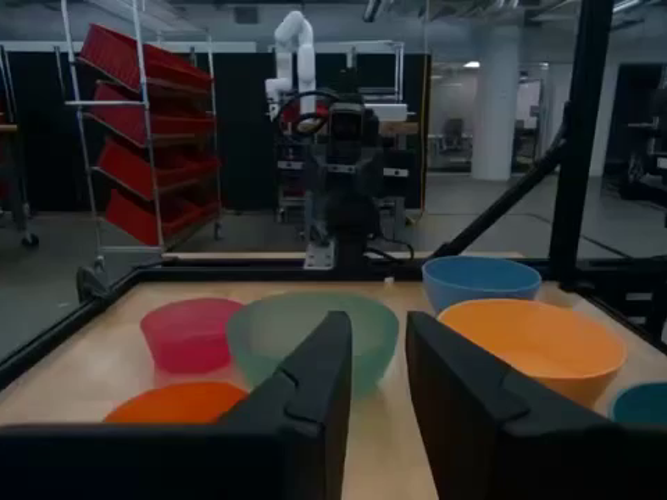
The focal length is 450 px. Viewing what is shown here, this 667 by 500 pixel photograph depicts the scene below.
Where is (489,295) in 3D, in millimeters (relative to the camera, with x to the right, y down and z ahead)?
(182, 53, 519)

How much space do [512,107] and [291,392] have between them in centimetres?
582.5

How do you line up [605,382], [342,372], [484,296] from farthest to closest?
[484,296], [605,382], [342,372]

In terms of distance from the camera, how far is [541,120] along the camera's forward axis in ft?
17.54

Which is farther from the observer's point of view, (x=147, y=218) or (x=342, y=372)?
(x=147, y=218)

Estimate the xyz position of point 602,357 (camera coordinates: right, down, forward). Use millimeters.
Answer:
(270, 108, 442)

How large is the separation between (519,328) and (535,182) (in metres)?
0.33

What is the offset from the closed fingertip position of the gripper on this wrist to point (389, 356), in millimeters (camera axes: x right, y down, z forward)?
(42, 82, 321)

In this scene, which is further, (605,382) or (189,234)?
(189,234)

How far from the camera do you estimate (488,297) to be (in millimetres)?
519

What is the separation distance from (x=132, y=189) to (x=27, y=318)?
0.91 m

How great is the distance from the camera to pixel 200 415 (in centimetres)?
37.7

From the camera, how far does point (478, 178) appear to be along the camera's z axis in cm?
548.1

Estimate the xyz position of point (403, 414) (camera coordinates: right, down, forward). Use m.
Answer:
(0.065, 0.152, 0.412)

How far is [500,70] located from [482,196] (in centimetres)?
156.5

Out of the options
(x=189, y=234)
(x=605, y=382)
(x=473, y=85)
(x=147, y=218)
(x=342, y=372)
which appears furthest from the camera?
(x=473, y=85)

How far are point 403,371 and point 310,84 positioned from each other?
2.33 m

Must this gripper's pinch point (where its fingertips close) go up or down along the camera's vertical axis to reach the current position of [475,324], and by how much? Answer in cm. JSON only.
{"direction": "down", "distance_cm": 6.2}

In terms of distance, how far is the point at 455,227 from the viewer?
3884mm

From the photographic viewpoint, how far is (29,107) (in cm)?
411.5

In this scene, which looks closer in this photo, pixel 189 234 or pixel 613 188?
pixel 189 234

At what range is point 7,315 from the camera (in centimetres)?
234.6

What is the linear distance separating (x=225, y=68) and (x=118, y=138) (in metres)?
1.69

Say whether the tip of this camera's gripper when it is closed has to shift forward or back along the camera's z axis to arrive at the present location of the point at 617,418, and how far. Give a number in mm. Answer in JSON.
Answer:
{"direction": "forward", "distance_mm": 205}

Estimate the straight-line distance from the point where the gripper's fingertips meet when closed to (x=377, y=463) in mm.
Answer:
283

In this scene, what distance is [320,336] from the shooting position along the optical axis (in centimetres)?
9.0

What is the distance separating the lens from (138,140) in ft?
8.70
